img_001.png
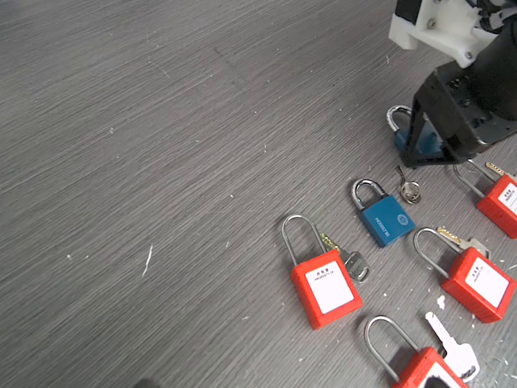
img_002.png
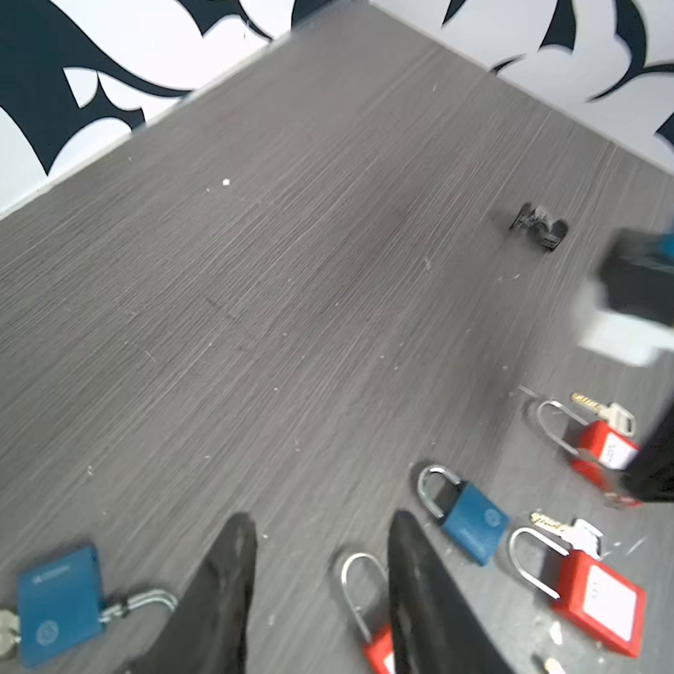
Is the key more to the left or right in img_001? Right.
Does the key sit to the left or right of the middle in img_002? Right.
